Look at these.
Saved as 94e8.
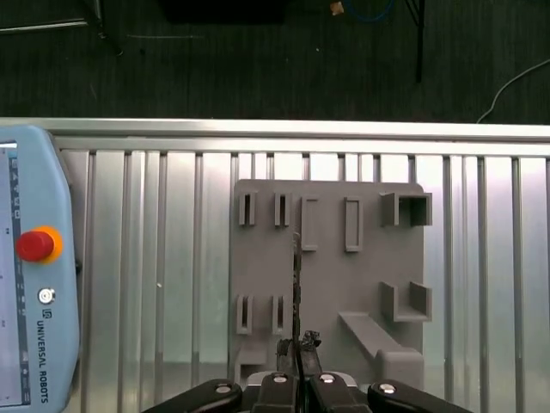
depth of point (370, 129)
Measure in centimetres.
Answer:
about 37.8cm
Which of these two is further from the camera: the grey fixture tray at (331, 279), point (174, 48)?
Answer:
point (174, 48)
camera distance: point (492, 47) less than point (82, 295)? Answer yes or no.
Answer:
no
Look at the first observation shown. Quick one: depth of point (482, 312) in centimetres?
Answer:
about 37.4cm
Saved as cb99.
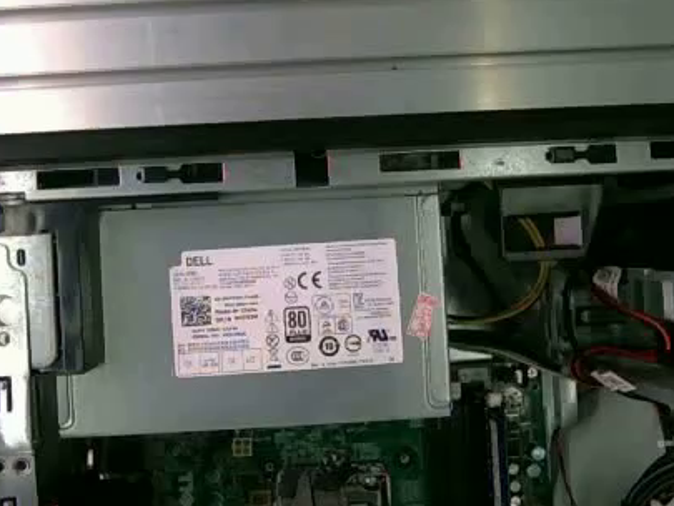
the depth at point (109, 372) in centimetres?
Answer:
about 21.6cm
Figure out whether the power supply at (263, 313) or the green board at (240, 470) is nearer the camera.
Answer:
the power supply
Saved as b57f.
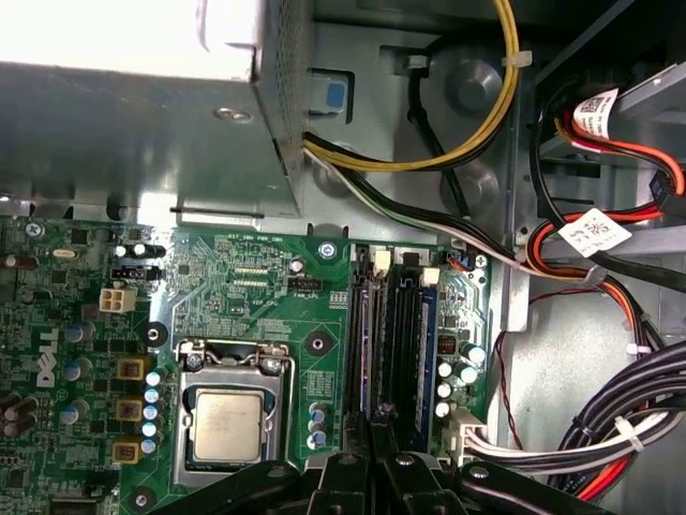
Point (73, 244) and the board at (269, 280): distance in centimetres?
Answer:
about 9.0cm
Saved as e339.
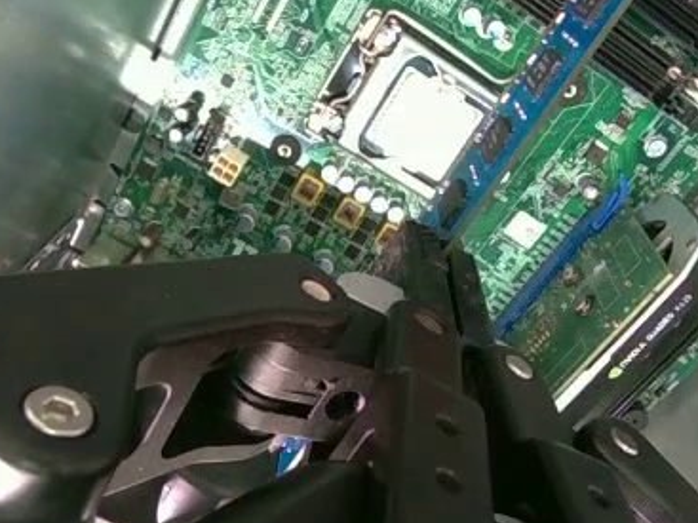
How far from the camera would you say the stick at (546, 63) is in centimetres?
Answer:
about 18.1cm
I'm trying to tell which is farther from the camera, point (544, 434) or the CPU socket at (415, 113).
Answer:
the CPU socket at (415, 113)
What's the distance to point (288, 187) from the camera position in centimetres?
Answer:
about 29.6cm
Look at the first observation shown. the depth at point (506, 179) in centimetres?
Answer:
about 38.0cm
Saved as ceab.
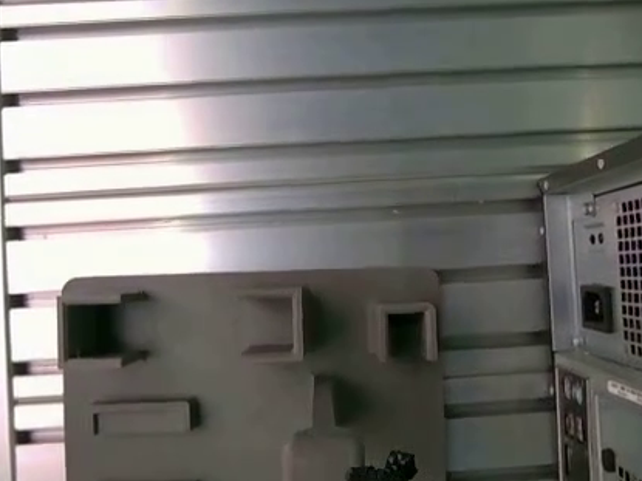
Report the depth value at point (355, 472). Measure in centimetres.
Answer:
about 17.0cm
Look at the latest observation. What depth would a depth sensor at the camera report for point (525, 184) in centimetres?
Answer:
about 36.1cm
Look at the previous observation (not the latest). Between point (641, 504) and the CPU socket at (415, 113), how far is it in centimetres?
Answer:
about 18.9cm
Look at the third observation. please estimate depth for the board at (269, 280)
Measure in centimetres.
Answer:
about 19.6cm
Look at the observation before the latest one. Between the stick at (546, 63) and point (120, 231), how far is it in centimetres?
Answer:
about 19.3cm
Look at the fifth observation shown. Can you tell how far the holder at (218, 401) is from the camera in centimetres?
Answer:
about 34.9cm
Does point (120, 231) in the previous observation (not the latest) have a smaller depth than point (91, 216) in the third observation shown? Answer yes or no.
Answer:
no
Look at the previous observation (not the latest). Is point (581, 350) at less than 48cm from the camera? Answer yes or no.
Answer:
yes
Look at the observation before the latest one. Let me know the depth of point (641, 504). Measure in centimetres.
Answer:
about 10.9cm
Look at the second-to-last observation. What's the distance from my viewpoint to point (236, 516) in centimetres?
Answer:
about 7.6cm
